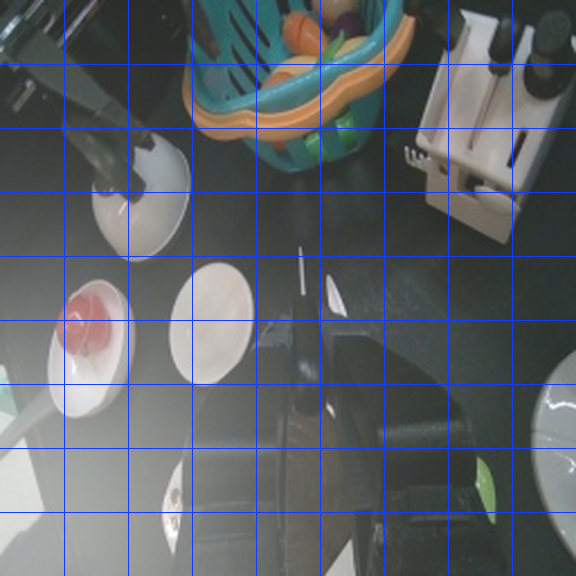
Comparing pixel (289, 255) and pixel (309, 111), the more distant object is pixel (289, 255).
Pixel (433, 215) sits 29.6 cm from the camera.
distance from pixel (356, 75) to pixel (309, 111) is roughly 3.7 cm
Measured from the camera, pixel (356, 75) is 24.7 cm away.
